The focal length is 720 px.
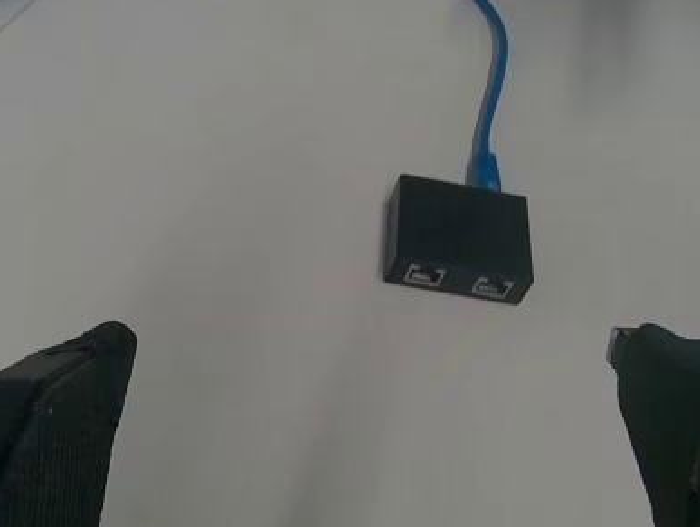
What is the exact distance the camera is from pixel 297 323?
0.256 metres

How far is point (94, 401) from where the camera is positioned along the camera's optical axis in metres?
0.084

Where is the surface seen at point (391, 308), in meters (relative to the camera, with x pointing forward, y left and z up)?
(0.267, -0.015, -0.017)

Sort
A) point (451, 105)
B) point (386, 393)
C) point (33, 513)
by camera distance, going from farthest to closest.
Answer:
1. point (451, 105)
2. point (386, 393)
3. point (33, 513)

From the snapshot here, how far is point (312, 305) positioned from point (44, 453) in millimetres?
194

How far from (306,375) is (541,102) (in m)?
0.189

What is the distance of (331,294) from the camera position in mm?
266

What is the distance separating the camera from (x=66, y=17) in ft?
1.072

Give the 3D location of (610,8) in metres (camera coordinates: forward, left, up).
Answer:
(0.411, -0.146, 0.143)

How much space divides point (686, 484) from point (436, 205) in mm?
203

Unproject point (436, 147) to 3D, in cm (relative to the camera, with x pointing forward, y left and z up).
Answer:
(31.7, -3.8, 5.1)

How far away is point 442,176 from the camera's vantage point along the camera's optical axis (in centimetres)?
30.7

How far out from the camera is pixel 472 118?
13.08 inches

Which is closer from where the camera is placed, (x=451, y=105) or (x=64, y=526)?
(x=64, y=526)

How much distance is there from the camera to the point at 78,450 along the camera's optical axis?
0.254 ft

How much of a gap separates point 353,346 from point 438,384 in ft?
0.108

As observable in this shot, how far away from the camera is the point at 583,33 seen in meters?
0.390

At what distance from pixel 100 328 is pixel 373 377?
0.159 m

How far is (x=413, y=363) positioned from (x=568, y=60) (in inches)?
8.01

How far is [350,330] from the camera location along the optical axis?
259mm

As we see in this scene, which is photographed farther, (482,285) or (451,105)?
(451,105)

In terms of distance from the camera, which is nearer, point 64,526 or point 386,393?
point 64,526

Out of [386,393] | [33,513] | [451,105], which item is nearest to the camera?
[33,513]
